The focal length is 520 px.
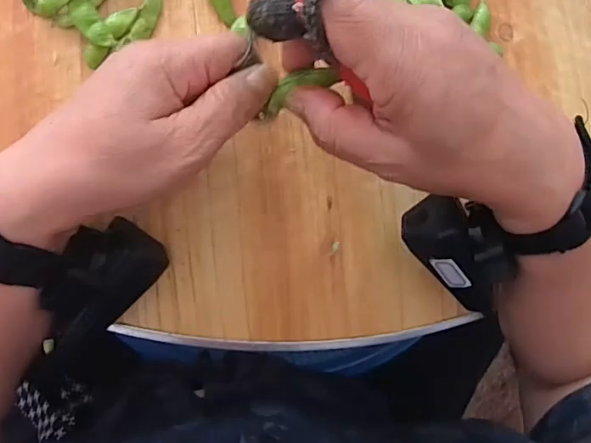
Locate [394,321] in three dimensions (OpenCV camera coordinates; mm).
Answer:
(60, 60, 306)

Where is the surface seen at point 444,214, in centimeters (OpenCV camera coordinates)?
(7.4, -0.2, 25.0)

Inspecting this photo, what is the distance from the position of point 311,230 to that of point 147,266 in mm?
95

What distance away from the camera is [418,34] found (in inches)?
6.97

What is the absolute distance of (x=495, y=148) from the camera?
193 millimetres

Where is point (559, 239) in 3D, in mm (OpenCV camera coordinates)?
(125, 13, 224)

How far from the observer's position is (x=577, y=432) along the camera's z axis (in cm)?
25.3

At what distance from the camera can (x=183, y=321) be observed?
0.935ft

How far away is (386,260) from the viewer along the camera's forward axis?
0.302 metres

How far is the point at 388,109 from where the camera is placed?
186 mm

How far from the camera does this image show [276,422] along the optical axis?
0.279 m

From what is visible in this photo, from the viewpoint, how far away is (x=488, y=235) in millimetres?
238

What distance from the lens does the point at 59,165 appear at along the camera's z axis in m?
0.188
